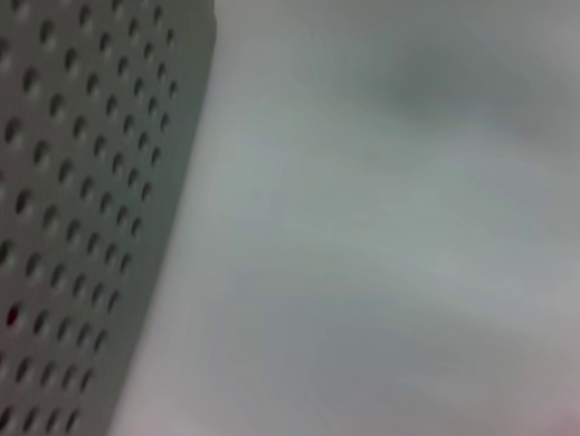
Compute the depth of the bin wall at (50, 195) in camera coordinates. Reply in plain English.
Seen from the camera, the bin wall at (50, 195) lies at a depth of 14.0 cm.

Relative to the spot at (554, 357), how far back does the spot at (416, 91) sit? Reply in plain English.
From the viewpoint, the spot at (416, 91) is farther than the spot at (554, 357) by approximately 3.0 cm.

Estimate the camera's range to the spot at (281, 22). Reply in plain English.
The camera sees the spot at (281, 22) at a depth of 24.0 cm.

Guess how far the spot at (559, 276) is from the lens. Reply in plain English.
Measured from the camera, the spot at (559, 276) is 20.2 cm away.

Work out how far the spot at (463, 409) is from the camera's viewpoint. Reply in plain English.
Measured from the camera, the spot at (463, 409) is 19.5 cm away.

